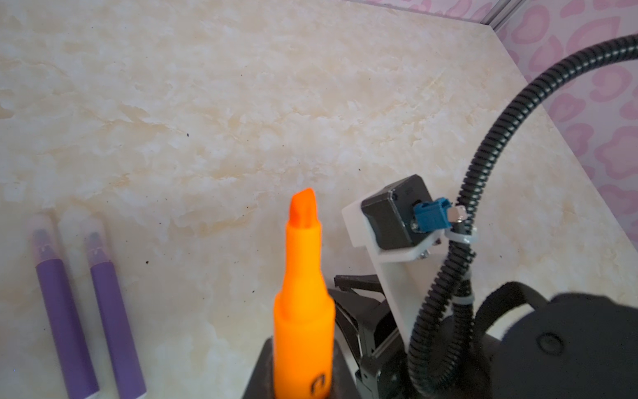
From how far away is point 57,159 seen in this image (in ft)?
0.73

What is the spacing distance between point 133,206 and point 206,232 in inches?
2.57

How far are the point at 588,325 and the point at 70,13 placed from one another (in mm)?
460

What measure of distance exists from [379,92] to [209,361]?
0.38m

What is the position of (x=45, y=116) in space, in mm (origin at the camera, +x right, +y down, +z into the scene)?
(-248, -71, 232)

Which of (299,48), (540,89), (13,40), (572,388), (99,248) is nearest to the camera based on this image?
(572,388)

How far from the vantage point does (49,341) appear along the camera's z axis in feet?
0.59

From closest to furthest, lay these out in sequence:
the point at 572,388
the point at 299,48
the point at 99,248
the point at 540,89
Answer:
the point at 572,388 < the point at 540,89 < the point at 99,248 < the point at 299,48

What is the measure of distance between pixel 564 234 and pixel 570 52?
1.247 feet

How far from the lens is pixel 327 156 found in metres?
0.34

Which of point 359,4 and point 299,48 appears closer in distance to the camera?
point 299,48

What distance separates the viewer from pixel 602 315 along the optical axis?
9.2 centimetres

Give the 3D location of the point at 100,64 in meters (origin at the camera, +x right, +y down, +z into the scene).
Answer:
(-0.228, -0.132, 0.270)

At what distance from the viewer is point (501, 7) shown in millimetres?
662

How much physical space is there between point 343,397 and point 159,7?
16.80 inches

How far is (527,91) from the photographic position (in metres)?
0.12

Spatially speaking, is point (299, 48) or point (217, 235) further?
point (299, 48)

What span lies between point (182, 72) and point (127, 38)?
0.230ft

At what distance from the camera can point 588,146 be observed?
23.21 inches

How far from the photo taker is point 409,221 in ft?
0.51

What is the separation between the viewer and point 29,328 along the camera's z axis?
0.18 metres

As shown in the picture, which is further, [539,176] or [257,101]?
[539,176]

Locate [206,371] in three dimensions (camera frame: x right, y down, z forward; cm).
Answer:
(-8.7, 12.4, 20.9)
